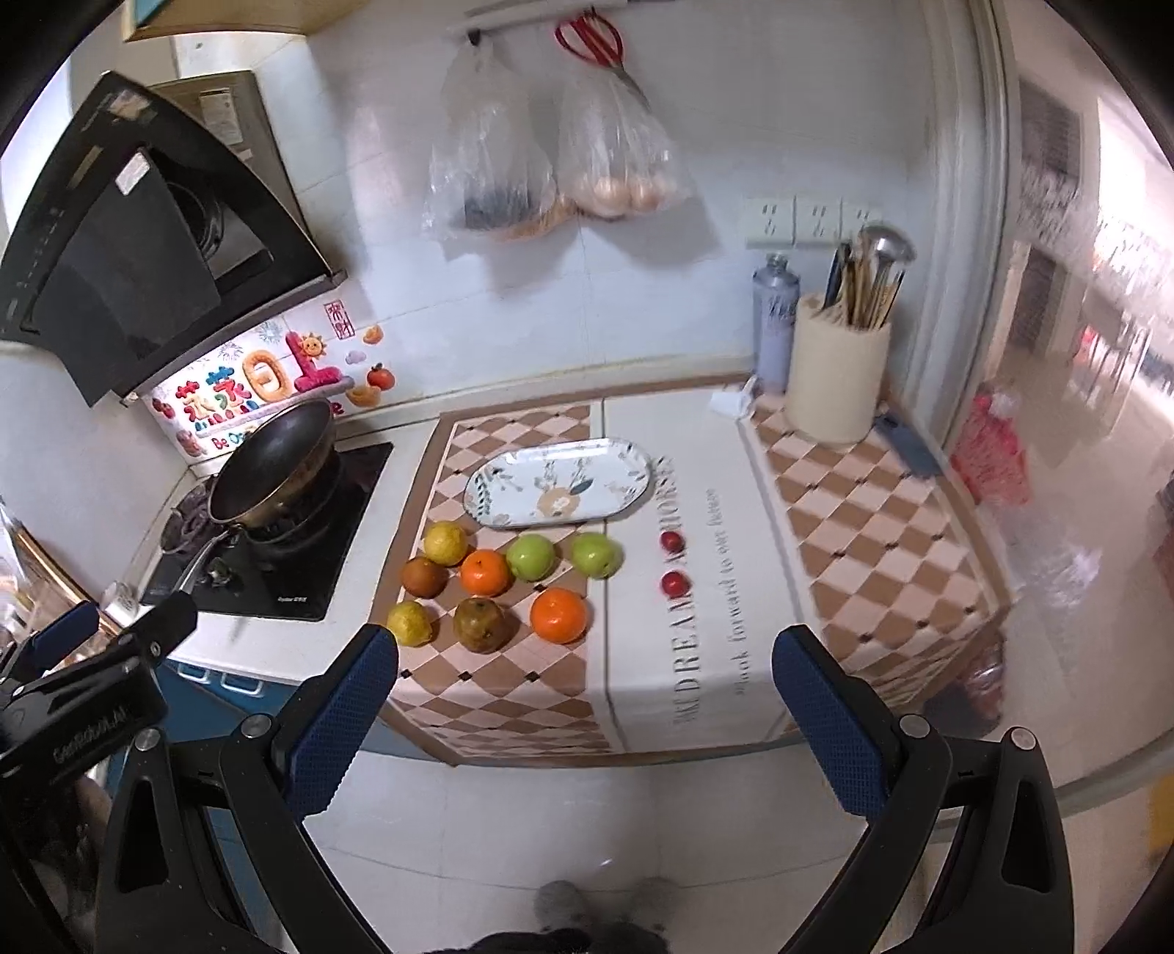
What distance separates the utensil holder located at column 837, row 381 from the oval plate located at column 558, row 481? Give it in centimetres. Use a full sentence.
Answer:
Measured point to point, the utensil holder located at column 837, row 381 and the oval plate located at column 558, row 481 are 44.2 cm apart.
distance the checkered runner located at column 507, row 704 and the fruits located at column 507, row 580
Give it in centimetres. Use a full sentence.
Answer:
Taking depth into account, the checkered runner located at column 507, row 704 and the fruits located at column 507, row 580 are 15.7 cm apart.
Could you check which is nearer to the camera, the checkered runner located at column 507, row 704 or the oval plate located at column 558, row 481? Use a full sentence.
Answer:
Of the checkered runner located at column 507, row 704 and the oval plate located at column 558, row 481, the camera is closer to the checkered runner.
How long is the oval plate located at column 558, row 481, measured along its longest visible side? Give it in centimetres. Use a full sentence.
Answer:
The maximum extent of the oval plate located at column 558, row 481 is roughly 28.4 cm.
